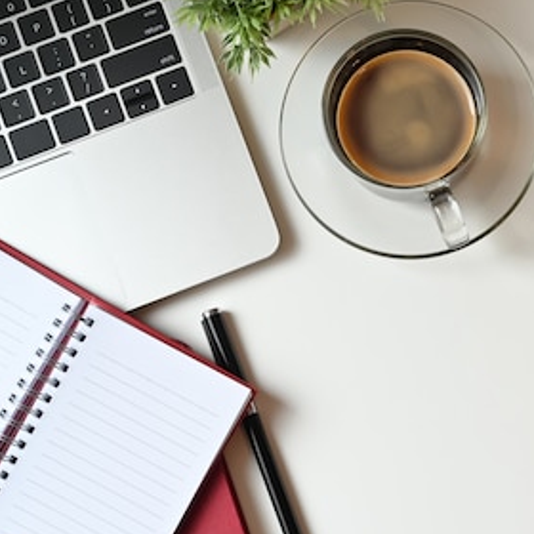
### camera to the coffee cup at (407,119) distance pls
86.2 cm from the camera.

### I need the width of the coffee cup at (407,119).
Looks like 8.3 cm.

### What's the camera depth reading for the black pen?
Depth: 86.9 cm.

### Which of these is bigger in the real scene: the keyboard key at (142,61) or the coffee cup at (407,119)?
The coffee cup is bigger in reality.

